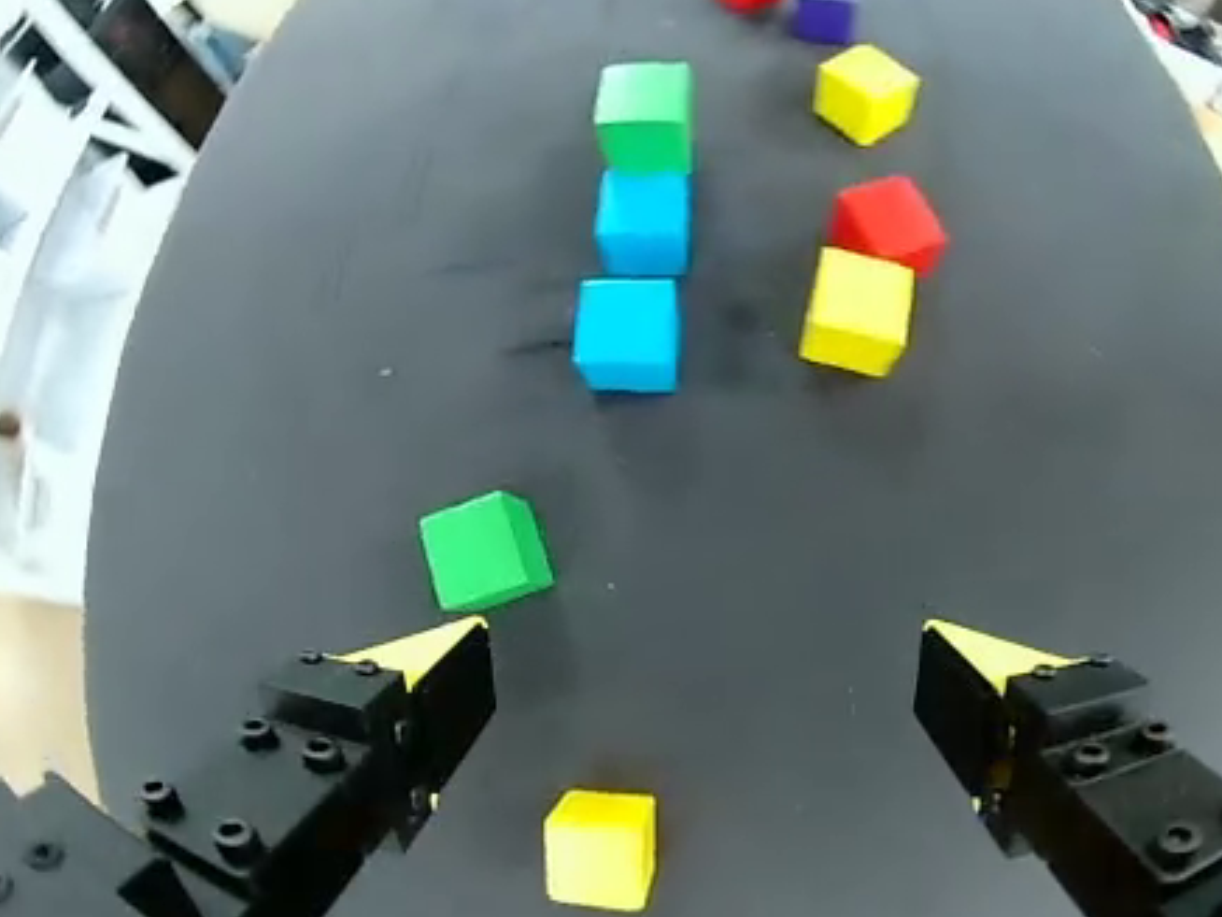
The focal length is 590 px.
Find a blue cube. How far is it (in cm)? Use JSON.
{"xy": [629, 318], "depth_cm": 18.6}
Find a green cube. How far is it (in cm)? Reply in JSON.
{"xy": [486, 548], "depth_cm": 16.6}
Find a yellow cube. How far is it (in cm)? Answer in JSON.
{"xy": [864, 93], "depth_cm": 21.3}
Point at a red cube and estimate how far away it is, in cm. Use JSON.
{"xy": [884, 217], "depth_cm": 19.5}
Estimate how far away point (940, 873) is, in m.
0.154
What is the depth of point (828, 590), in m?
0.188
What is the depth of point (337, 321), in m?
0.224
